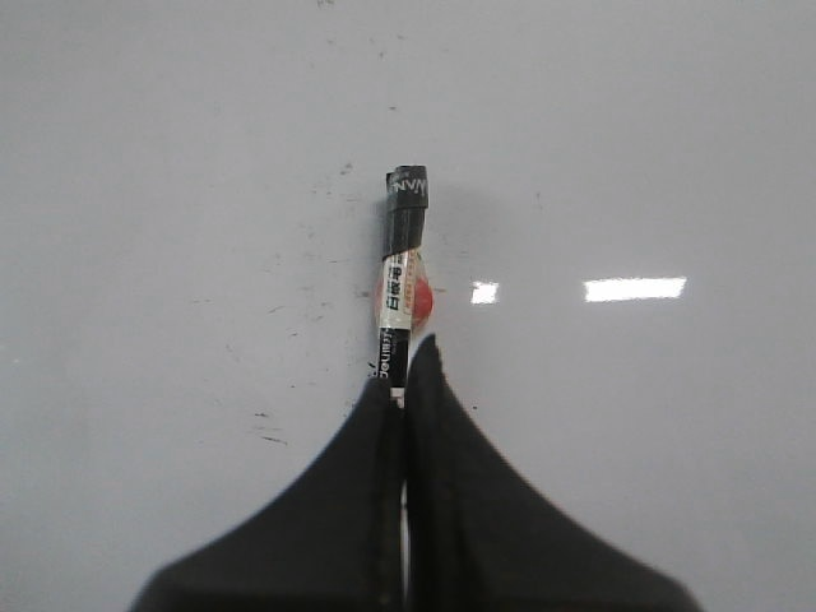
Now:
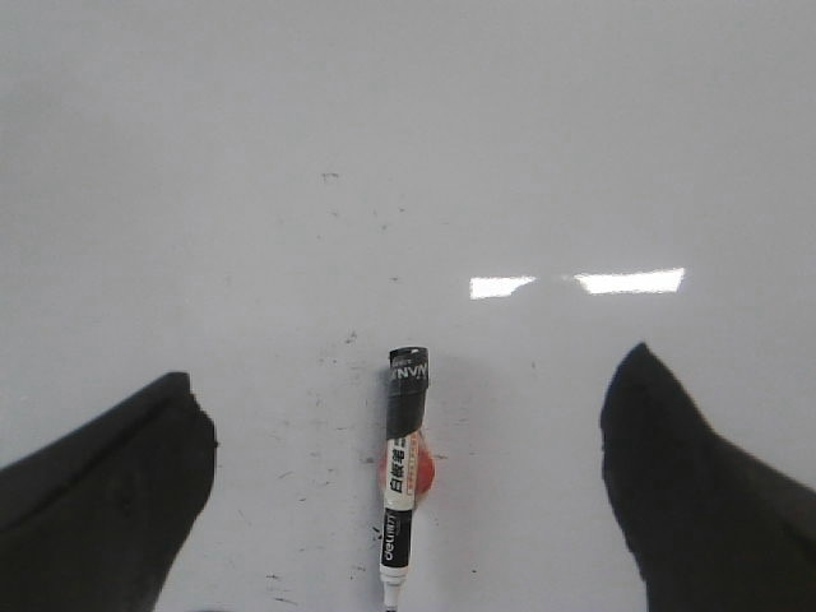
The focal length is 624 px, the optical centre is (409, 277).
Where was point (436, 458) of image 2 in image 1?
[435, 291]
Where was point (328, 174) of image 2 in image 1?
[324, 0]
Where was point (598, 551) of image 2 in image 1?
[606, 387]
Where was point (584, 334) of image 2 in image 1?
[591, 163]
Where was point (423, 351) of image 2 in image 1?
[422, 168]
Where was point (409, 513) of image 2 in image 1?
[406, 335]
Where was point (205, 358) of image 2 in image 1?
[194, 190]
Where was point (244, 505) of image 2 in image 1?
[232, 340]
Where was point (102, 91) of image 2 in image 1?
out of view
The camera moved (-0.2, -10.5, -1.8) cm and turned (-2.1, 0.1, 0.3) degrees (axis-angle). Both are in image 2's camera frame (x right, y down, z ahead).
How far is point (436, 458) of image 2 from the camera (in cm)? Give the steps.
Match in image 1: (435, 291)
Lens distortion: small
Without the rotation = (435, 291) rotated by (2.1, -0.1, -0.3) degrees = (434, 268)
Parallax in y = 268 − 458 = -190 px
Pixels from centre = 268 − 277 = -9 px
Depth = (focal length × move down − pixels from centre × move ahead) ÷ parallax = (624 × (-10.5) − (-9) × (-1.8)) ÷ (-190) = (-6552 − 16.2) ÷ (-190) = -6568.2 ÷ (-190) = 34.6 cm
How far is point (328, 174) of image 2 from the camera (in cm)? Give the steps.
Match in image 1: (324, 0)
Lens distortion: small
Without the rotation = (324, 0) rotated by (2.1, -0.1, -0.3) degrees = (320, -27)
Parallax in y = -27 − 174 = -201 px
Pixels from centre = -27 − 277 = -304 px
Depth = (focal length × move down − pixels from centre × move ahead) ÷ parallax = (624 × (-10.5) − (-304) × (-1.8)) ÷ (-201) = (-6552 − 547.2) ÷ (-201) = -7099.2 ÷ (-201) = 35.3 cm
